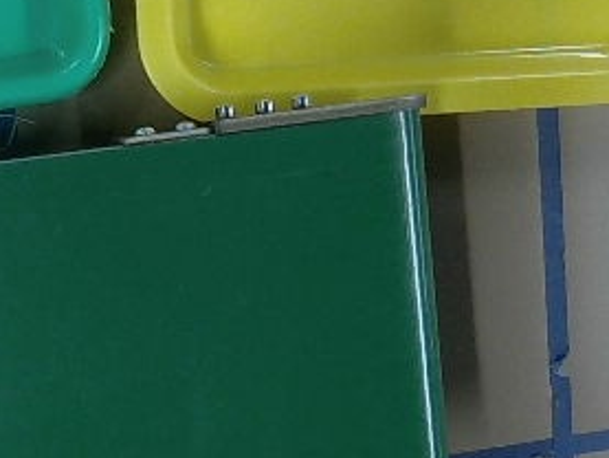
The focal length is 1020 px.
From the camera, how far is the surface at (478, 368)?
Options: 48.1 cm | 79.6 cm
48.1 cm
From the camera, how far is the surface at (60, 417)?
Options: 64.7 cm | 37.0 cm
37.0 cm
From the camera, how far is the surface at (223, 243)?
Options: 37.8 cm | 21.1 cm
37.8 cm
